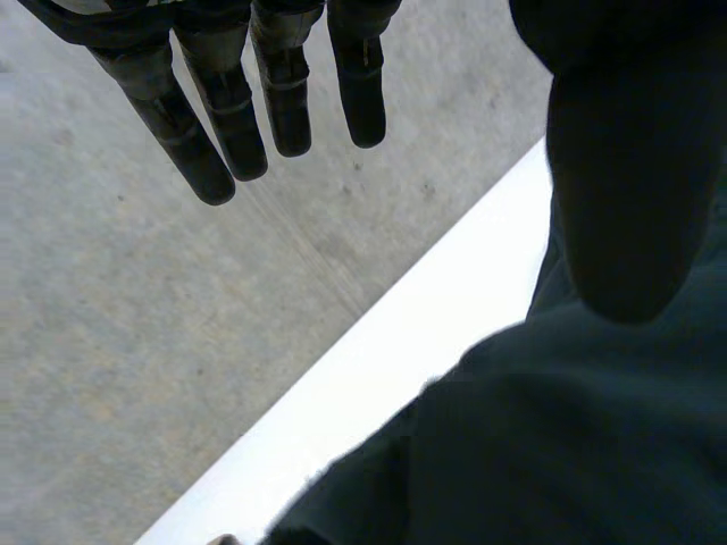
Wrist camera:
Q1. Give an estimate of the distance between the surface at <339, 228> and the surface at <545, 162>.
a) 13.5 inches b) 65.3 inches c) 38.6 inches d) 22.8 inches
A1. a) 13.5 inches

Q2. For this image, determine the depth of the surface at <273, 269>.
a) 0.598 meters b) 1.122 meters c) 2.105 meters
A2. a) 0.598 meters

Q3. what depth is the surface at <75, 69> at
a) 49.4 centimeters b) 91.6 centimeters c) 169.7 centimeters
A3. a) 49.4 centimeters

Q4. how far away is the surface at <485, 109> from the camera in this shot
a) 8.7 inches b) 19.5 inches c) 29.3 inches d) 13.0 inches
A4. c) 29.3 inches

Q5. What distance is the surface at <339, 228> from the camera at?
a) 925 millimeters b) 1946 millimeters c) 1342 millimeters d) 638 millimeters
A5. d) 638 millimeters

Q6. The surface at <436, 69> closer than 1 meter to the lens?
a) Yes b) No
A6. a) Yes

